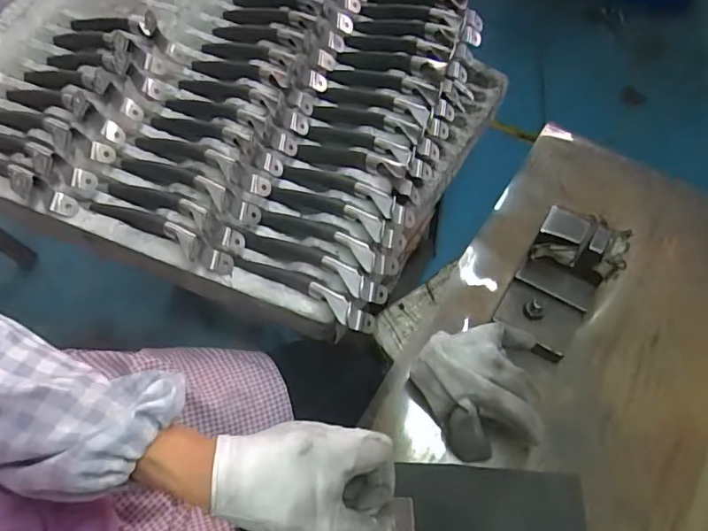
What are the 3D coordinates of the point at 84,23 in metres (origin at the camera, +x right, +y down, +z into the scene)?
(-0.360, -0.324, 0.699)

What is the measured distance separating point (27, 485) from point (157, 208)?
0.33 meters

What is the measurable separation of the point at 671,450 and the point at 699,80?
1.84 metres

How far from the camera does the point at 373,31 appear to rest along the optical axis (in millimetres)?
748

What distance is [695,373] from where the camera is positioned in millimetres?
420

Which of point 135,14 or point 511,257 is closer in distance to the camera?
point 511,257

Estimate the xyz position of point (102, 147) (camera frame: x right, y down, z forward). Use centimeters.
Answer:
(-28.3, -13.3, 58.8)

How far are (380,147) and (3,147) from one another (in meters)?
0.44

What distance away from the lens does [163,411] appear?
0.32m

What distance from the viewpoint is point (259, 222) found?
0.61 meters

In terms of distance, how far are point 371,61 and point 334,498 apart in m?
0.58

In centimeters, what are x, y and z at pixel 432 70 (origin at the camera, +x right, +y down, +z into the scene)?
(10.3, -25.7, 68.8)

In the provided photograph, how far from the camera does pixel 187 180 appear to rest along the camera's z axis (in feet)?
1.92

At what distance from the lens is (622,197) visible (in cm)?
47.4

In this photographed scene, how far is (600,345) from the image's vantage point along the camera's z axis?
429mm

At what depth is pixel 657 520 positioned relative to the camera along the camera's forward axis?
379mm

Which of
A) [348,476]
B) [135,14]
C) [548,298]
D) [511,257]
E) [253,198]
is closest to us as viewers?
[348,476]

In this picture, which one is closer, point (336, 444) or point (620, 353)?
point (336, 444)

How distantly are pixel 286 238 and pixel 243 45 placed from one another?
28.5cm

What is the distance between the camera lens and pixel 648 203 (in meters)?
0.48

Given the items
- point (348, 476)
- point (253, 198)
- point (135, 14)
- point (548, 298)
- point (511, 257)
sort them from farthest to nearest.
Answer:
point (135, 14), point (253, 198), point (511, 257), point (548, 298), point (348, 476)

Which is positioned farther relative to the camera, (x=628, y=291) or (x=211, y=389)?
(x=211, y=389)

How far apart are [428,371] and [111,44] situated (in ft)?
1.87
